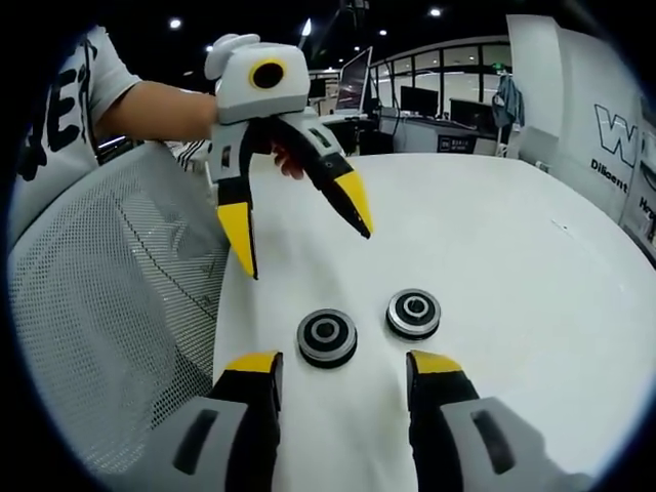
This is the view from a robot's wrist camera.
[request] How far away from the viewer does the spot at <349, 436> sit? [mm]
[reply] 98
[request] Which object lies further away from the lens, the spot at <378, 433> or the spot at <404, 336>?
[reply] spot at <404, 336>
[request] How much distance separates the camera from the spot at <457, 202>? [mm]
[reply] 332
[request] The spot at <296, 435> — depth? [mm]
[reply] 100
[request] The spot at <499, 371> is how far from the camera? [mm]
[reply] 113
[request] How far from the spot at <296, 435> is the spot at <359, 422>? [mm]
[reply] 41
